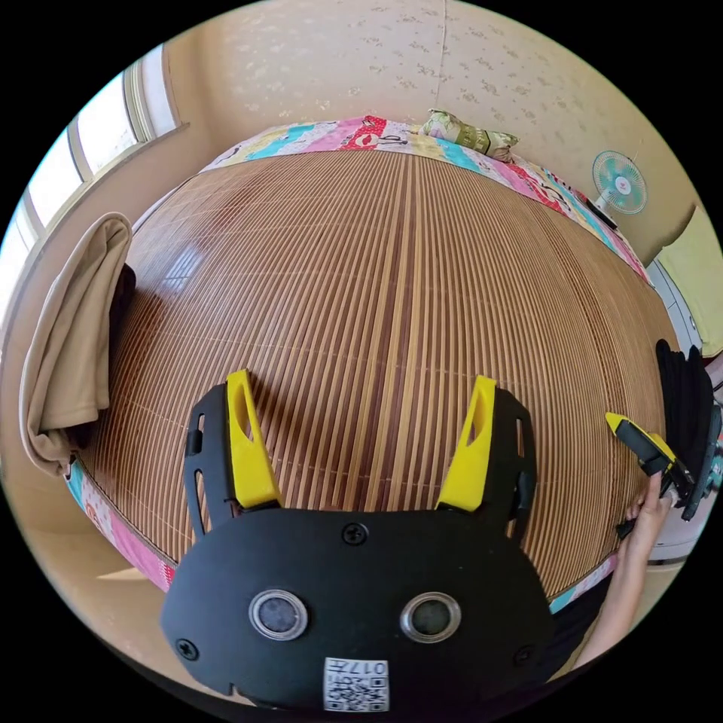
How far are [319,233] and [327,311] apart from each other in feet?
0.448

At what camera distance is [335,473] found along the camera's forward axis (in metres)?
0.149

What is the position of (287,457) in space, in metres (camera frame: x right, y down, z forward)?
(-0.062, 0.071, 0.153)

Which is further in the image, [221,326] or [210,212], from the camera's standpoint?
[210,212]

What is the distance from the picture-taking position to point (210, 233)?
0.271 metres

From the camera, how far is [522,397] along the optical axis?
17.8cm

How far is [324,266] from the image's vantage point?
0.230m

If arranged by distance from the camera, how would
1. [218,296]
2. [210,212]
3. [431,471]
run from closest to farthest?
[431,471]
[218,296]
[210,212]

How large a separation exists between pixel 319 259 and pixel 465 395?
220mm

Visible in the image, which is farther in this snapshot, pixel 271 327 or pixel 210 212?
pixel 210 212

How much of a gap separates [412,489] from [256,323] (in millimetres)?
214

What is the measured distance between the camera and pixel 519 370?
186mm

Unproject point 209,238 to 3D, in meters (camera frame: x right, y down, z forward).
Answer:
(-0.269, -0.222, 0.265)

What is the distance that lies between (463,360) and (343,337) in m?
0.113

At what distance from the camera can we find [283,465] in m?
0.152

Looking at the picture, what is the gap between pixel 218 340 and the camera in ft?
0.641

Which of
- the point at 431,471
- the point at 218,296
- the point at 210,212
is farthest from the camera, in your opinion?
the point at 210,212

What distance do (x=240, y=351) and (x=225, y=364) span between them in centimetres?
2.0

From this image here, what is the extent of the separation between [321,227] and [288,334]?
17.6 centimetres

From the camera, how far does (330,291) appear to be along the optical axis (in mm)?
216

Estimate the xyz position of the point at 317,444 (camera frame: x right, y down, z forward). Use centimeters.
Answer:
(-3.6, 5.7, 14.9)

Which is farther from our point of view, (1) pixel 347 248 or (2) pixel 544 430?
(1) pixel 347 248

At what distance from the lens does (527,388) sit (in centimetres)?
18.0
